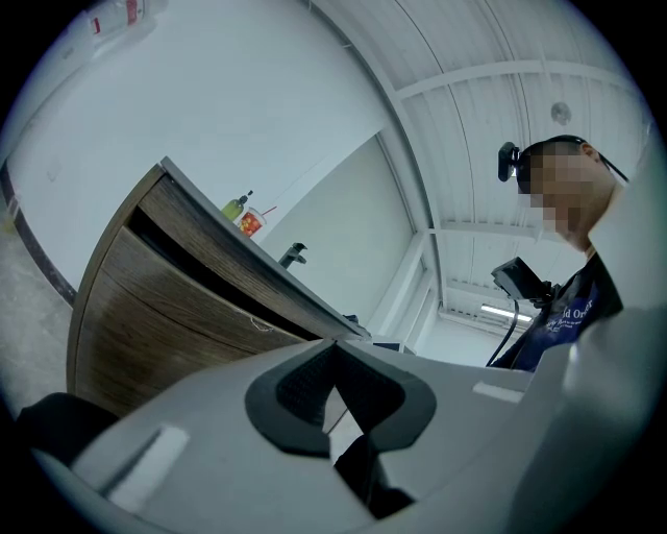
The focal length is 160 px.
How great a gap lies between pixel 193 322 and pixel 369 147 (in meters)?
2.15

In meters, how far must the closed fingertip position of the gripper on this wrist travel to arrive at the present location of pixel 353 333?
0.35

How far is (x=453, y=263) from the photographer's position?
10.306 feet

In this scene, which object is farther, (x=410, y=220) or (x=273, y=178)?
(x=410, y=220)

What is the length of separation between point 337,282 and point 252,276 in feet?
4.37

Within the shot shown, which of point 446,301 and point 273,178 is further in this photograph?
point 446,301

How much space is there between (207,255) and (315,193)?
1192mm

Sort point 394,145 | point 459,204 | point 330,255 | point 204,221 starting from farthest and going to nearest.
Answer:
point 459,204 → point 394,145 → point 330,255 → point 204,221

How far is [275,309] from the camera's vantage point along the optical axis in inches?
10.34

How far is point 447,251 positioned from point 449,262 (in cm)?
37.3

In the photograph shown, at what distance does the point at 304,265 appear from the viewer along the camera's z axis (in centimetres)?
126.6

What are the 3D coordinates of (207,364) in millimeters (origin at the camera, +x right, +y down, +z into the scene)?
(-209, 167, 193)

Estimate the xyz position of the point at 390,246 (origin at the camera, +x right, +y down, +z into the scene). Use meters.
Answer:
(0.802, -0.254, 2.160)

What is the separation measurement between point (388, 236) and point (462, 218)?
1538 mm

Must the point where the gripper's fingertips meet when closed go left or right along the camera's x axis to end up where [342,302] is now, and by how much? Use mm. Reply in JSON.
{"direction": "right", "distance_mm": 81}

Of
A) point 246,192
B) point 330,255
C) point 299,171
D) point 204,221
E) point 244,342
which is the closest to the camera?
point 204,221

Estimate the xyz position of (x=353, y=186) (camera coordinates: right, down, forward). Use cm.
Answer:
(20.4, -80.7, 151.3)

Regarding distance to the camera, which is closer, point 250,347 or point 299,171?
point 250,347

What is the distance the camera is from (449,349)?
3938 mm

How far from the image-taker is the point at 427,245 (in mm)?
2865

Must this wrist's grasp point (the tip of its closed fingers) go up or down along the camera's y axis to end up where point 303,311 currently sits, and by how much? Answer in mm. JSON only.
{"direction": "down", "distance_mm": 40}

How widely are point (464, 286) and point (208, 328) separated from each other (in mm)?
4791

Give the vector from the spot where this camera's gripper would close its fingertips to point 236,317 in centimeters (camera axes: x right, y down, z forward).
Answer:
(-16.5, 3.2, 11.1)

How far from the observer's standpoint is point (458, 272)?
3.27 metres

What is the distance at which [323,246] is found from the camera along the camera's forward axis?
137.1cm

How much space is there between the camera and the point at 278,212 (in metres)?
0.88

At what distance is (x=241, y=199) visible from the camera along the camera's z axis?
54.9cm
